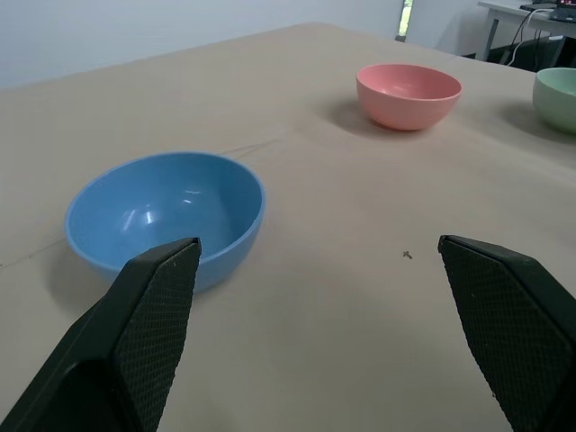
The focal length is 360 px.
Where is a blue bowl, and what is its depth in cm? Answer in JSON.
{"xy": [166, 217], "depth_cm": 29.6}
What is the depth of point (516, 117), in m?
0.477
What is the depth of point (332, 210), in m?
0.324
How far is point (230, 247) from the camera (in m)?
0.215
